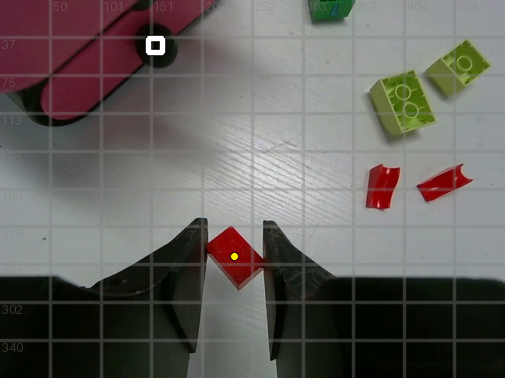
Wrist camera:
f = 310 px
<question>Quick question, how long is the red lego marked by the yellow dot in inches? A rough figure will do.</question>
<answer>The longest side of the red lego marked by the yellow dot is approximately 1 inch.</answer>
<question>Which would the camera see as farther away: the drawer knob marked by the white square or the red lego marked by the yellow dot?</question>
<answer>Of the drawer knob marked by the white square and the red lego marked by the yellow dot, the one farther from the camera is the drawer knob.</answer>
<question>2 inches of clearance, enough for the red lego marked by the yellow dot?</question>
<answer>Yes.</answer>
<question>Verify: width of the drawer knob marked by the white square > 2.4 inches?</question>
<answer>No.</answer>
